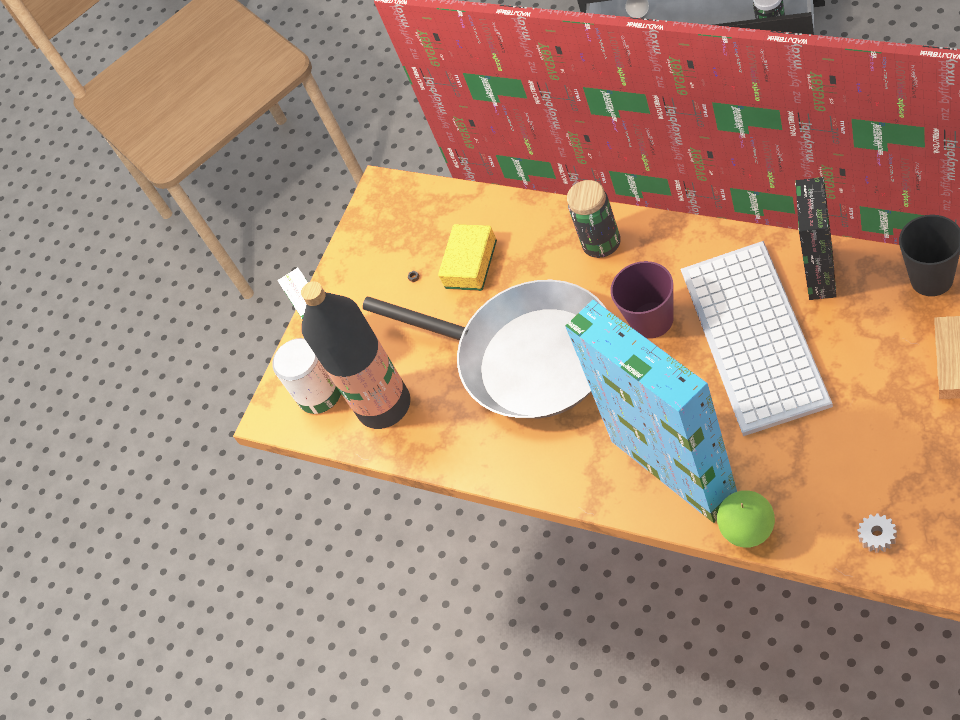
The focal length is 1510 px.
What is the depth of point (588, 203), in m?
2.235
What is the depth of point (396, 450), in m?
2.248
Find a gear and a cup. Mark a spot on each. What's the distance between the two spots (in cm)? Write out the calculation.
Gear: pixel (877, 526), depth ≈ 197.2 cm
Cup: pixel (930, 248), depth ≈ 214.9 cm
Gap in the image plane ≈ 39.6 cm
Depth gap = 214.9 - 197.2 = 17.7 cm
Straight-line distance = sqrt(gap in the image plane^2 + depth gap^2) = sqrt(39.6^2 + 17.7^2) = 43.4 cm
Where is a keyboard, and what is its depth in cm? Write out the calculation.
Position in the image: (755, 339)
Edges: (712, 354), (797, 322)
Apparent size = sqrt((797 - 712)^2 + (354 - 322)^2) = 91 px
Physical size ≈ 13.0 cm
Depth = focal length * physical size / apparent size = 1510 * 13.0 / 91 = 215.7 cm
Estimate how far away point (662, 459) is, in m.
2.013
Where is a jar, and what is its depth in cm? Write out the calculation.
Position in the image: (593, 219)
Edges: (574, 225), (612, 212)
Apparent size = sqrt((612 - 574)^2 + (225 - 212)^2) = 40 px
Physical size ≈ 6.0 cm
Depth = focal length * physical size / apparent size = 1510 * 6.0 / 40 = 226.5 cm
